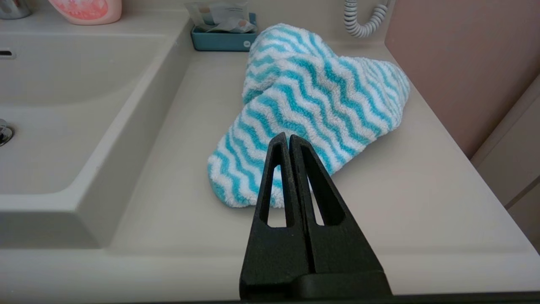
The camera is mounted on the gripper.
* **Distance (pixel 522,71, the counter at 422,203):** 493 millimetres
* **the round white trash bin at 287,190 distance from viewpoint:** round white trash bin not visible
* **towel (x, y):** 321,97
